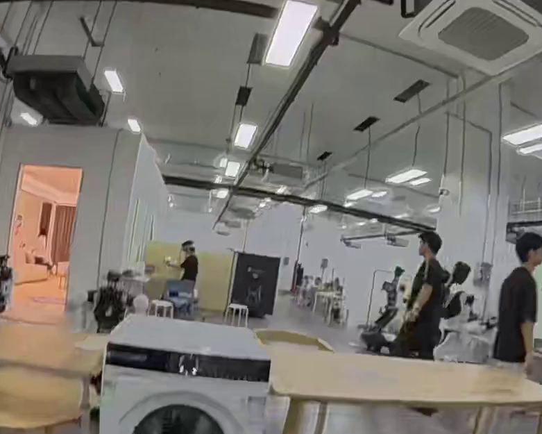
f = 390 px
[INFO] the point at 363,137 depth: 9.85 metres
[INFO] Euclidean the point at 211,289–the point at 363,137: 5.40 metres
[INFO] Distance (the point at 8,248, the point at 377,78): 7.25 metres
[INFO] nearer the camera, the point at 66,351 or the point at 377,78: the point at 66,351
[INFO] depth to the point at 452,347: 3.90 metres
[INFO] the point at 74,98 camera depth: 4.95 metres
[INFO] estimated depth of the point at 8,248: 5.41 metres
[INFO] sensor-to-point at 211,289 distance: 7.64 metres
